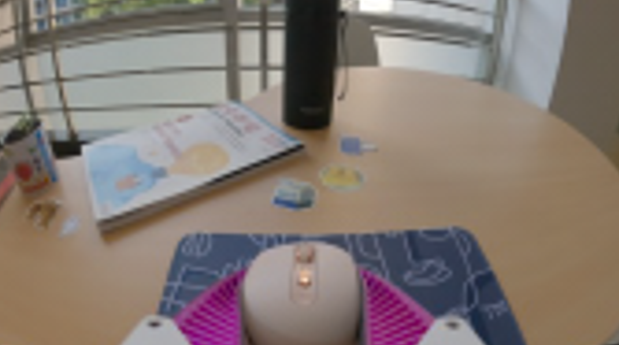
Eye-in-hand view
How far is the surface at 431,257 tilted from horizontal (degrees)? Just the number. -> 0
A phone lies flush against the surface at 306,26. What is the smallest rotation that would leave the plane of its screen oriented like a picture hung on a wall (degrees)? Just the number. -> 0
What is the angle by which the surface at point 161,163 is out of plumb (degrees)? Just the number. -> 90
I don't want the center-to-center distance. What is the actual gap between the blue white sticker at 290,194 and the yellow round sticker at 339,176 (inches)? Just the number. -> 0.8
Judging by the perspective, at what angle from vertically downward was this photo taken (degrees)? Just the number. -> 55
